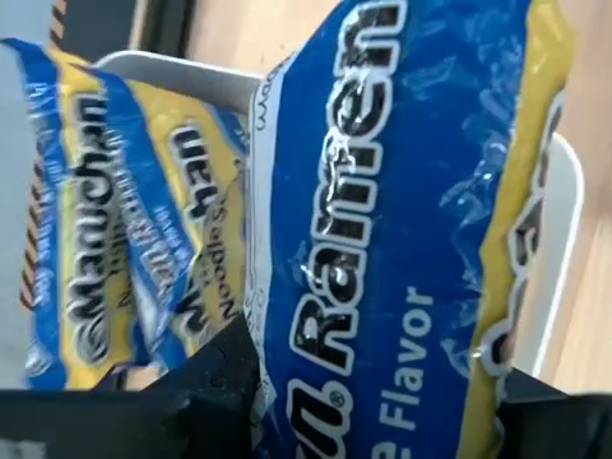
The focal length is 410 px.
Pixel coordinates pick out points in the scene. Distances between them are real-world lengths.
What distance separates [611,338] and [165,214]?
235mm

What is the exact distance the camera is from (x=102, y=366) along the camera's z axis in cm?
15.9

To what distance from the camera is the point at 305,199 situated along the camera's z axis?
61mm

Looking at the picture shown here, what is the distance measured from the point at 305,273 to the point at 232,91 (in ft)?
0.434

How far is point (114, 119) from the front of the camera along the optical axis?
0.146m

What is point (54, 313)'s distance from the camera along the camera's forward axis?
5.97 inches

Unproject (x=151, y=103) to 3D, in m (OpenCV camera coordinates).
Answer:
(-0.059, -0.047, 0.153)

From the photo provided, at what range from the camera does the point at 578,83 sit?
22.2cm

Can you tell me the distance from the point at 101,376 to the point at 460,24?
0.168 meters

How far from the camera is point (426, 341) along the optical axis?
53mm

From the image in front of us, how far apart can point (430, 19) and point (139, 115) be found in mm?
126

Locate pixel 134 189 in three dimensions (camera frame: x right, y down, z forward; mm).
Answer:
(-61, -14, 144)

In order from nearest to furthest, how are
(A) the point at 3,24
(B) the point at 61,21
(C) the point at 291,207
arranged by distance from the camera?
(C) the point at 291,207 < (B) the point at 61,21 < (A) the point at 3,24

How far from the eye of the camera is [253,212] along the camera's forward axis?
0.071m

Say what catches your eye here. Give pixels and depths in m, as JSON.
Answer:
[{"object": "blue Maruchan packet", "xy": [408, 230], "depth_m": 0.053}]

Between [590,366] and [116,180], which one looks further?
[590,366]

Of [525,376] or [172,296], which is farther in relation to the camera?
[172,296]

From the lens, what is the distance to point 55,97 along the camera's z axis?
0.456ft
